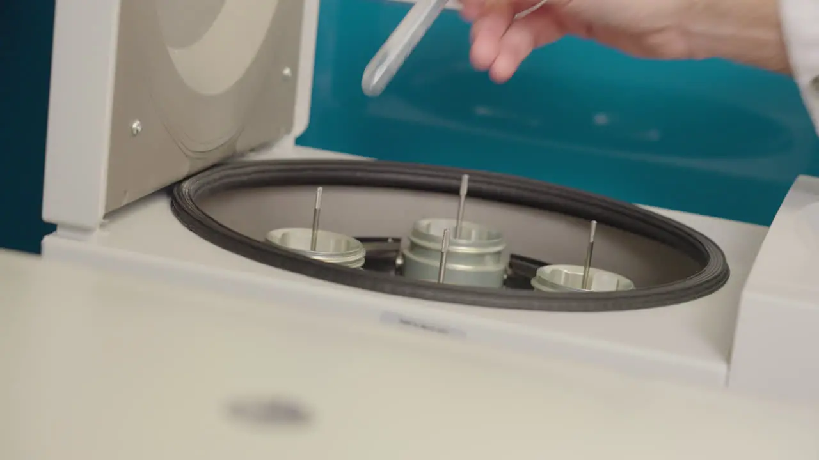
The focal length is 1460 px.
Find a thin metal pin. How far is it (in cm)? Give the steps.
Pixel: (588, 253)
Edge pixels: (584, 288), (594, 220)
Apparent size = sqrt((594 - 584)**2 + (288 - 220)**2) = 69 px
Actual size ~ 4.9 cm
Distance = focal length * actual size / apparent size = 1460 * 4.9 / 69 = 103.7 cm
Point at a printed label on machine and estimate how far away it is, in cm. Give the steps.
Pixel: (420, 325)
Edge pixels: (381, 316), (465, 335)
Apparent size = sqrt((465 - 381)**2 + (335 - 316)**2) = 86 px
Actual size ~ 4.9 cm
Distance = focal length * actual size / apparent size = 1460 * 4.9 / 86 = 83.2 cm
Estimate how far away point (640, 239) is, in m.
1.085
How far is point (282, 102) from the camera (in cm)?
116.5
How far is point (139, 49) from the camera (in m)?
0.899
